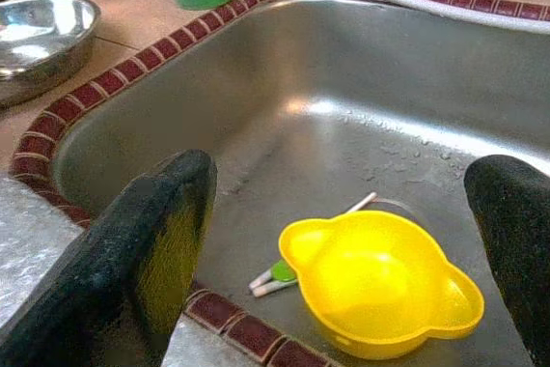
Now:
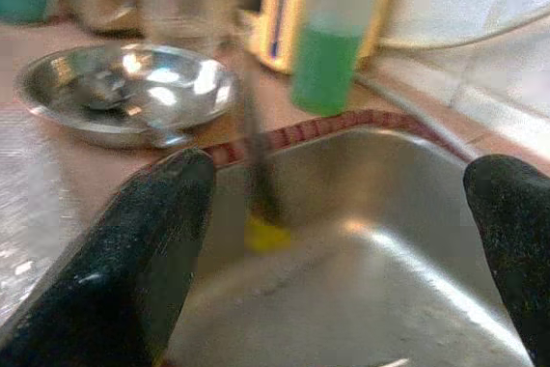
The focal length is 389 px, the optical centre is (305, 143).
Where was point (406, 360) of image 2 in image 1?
[375, 193]
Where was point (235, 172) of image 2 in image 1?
[143, 88]
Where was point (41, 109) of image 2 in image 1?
out of view
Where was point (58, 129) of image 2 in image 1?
out of view
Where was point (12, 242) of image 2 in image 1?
out of view
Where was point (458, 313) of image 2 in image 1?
[412, 140]
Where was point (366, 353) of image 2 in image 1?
[338, 203]
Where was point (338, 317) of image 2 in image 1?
[305, 185]
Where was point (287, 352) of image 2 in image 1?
[268, 229]
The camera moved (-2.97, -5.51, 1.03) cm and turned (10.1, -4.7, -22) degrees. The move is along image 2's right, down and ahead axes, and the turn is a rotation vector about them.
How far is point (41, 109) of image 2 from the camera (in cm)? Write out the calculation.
Match in image 1: out of view, so can't triangulate
Depth ≈ 26.6 cm
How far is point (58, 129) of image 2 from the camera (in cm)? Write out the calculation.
Match in image 1: out of view, so can't triangulate
Depth ≈ 28.2 cm
